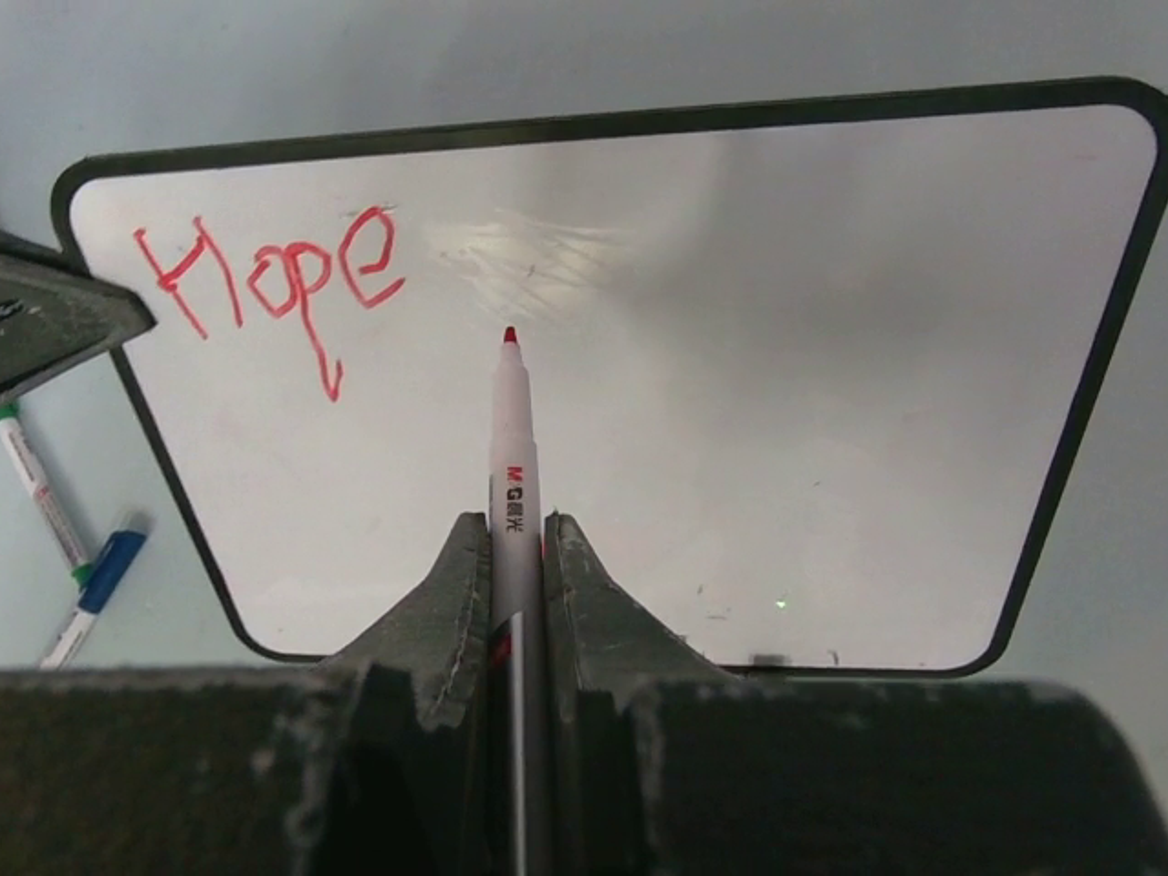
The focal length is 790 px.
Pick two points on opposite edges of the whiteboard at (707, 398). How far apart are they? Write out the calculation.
Actual size ≈ 29.0 cm
Opposite edges: (152, 439), (1104, 370)
Apparent size = √((1104 − 152)² + (439 − 370)²) = 954 px
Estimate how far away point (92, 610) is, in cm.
36.7
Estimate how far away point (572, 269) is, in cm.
22.1
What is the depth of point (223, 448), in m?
0.255
